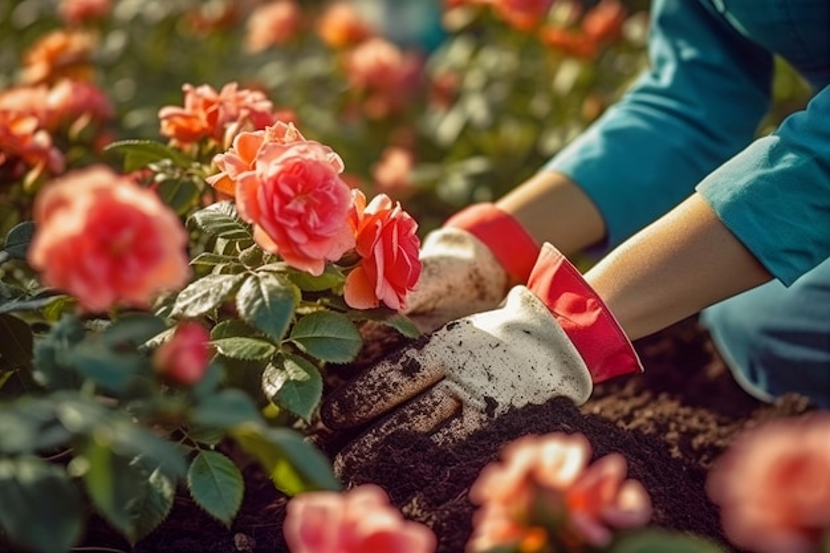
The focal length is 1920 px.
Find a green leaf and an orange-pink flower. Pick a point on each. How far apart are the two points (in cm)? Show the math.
Green leaf: at (288, 459), depth ≈ 106.5 cm
Orange-pink flower: at (108, 240), depth ≈ 100.6 cm
Difference in the image plane ≈ 15.0 cm
Depth difference = 106.5 - 100.6 = 5.9 cm
Straight-line distance = √(difference in the image plane² + depth difference²) = √(15.0² + 5.9²) = 16.1 cm
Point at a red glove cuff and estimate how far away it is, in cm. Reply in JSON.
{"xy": [582, 316], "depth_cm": 131.1}
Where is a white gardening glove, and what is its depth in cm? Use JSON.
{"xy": [462, 375], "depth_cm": 128.7}
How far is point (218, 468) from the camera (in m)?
1.18
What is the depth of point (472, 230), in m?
1.51
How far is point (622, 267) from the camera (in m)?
1.34
